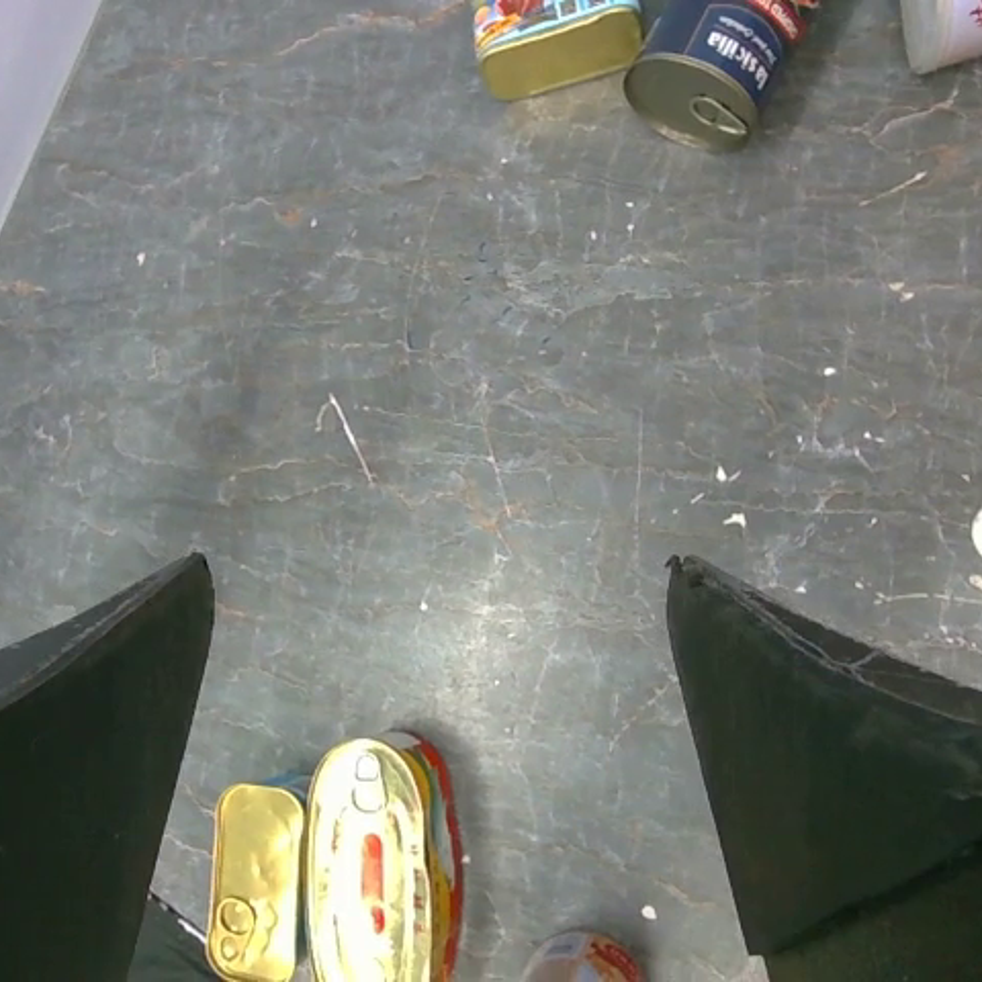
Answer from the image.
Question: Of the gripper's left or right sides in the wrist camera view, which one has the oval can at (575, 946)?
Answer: right

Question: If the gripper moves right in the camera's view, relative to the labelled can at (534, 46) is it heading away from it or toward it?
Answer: toward it

